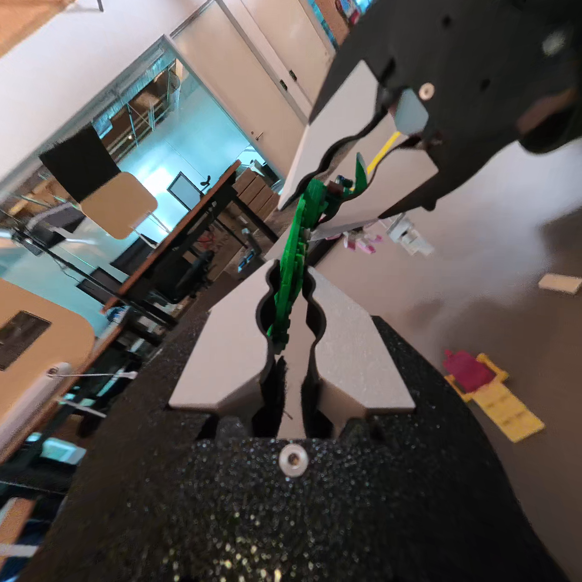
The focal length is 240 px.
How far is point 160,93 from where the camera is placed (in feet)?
10.671

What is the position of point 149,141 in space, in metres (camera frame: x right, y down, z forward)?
(-1.854, -1.961, 3.194)

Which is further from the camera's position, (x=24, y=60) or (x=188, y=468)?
(x=24, y=60)

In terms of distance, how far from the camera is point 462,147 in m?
0.124

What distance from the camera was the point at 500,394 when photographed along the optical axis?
12.7 centimetres

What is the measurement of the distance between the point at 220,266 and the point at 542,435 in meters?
3.969

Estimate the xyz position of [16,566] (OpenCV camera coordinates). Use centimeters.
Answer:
(-118.0, 118.4, 104.8)

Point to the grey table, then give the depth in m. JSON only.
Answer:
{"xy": [456, 299], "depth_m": 0.187}

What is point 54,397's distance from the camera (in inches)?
12.08

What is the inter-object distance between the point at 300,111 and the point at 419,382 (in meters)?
4.831

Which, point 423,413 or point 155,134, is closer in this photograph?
point 423,413

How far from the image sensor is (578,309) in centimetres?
13.5

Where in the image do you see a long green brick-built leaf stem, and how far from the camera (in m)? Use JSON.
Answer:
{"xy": [289, 283], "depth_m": 0.111}

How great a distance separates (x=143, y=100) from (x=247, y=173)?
5.041 feet

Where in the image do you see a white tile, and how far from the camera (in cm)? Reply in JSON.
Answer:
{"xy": [560, 283], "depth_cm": 14.4}

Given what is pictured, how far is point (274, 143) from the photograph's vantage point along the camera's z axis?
154.07 inches

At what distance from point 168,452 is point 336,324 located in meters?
0.061

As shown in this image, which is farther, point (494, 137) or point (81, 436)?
point (81, 436)

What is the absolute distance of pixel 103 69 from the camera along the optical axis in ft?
9.213

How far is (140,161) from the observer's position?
3.179m
